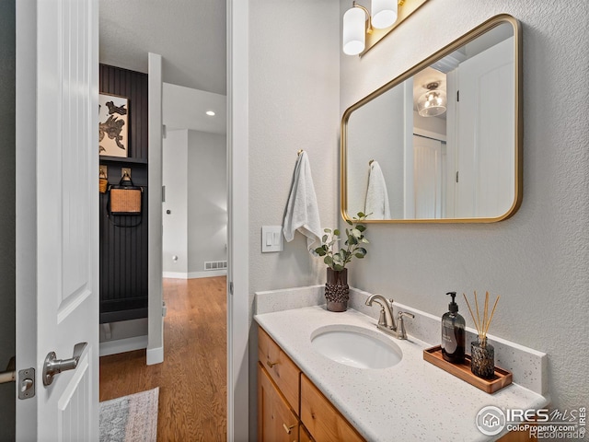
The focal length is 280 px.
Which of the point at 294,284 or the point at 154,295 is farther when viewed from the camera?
the point at 154,295

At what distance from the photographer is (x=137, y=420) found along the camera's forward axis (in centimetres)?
169

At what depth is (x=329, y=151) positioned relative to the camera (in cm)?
151

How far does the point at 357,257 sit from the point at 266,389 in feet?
2.25

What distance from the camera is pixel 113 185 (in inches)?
98.0

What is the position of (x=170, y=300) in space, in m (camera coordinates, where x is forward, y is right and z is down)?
(4.14, -1.82, 1.17)

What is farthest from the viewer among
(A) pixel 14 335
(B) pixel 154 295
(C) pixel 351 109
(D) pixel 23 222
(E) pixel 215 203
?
(E) pixel 215 203

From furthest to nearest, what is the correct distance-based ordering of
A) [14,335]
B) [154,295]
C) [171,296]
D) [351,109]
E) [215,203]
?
[215,203], [171,296], [154,295], [351,109], [14,335]

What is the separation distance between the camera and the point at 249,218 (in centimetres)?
132

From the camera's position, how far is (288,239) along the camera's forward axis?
1.37 meters

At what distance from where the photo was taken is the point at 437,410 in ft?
2.17

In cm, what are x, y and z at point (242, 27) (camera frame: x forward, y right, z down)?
(130, -24, -90)

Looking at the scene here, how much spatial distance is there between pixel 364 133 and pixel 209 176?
495 cm

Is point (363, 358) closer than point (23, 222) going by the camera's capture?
No

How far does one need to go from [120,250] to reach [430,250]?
262 centimetres

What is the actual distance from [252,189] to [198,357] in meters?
1.86

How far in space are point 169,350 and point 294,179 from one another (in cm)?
216

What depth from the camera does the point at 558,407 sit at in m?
0.70

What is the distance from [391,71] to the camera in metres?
1.20

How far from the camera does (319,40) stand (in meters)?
1.50

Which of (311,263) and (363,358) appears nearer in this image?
(363,358)

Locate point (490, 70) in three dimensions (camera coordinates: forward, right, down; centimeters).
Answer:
(85, 59, -45)

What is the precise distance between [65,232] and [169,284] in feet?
15.9
